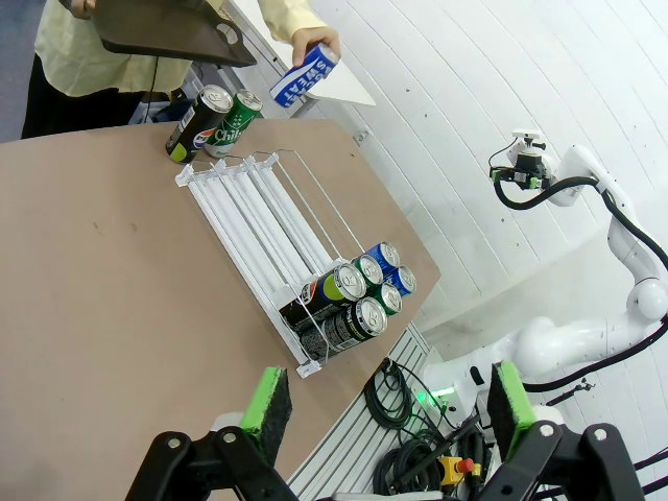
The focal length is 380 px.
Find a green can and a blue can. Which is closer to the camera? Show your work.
Green can: at (246, 106), depth ≈ 56.9 cm
Blue can: at (402, 277), depth ≈ 63.7 cm
Depths: 56.9 < 63.7
Closer to the camera: green can
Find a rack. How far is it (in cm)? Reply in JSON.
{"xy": [279, 245], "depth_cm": 65.9}
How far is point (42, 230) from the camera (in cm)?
36.6
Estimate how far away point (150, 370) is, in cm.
39.9
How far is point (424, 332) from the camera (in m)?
2.263
